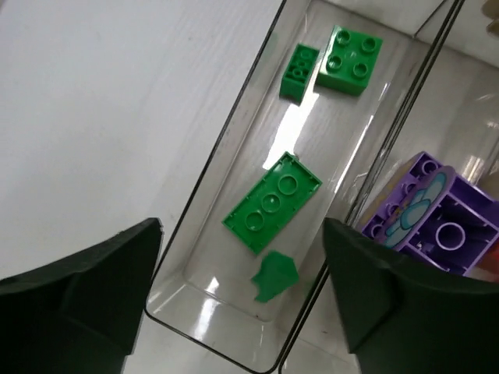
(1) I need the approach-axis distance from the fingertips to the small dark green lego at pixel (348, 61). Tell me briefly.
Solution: About 10.4 cm.
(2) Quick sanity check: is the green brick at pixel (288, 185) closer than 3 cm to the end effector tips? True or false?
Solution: False
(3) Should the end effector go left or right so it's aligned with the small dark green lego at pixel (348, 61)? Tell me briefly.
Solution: Right!
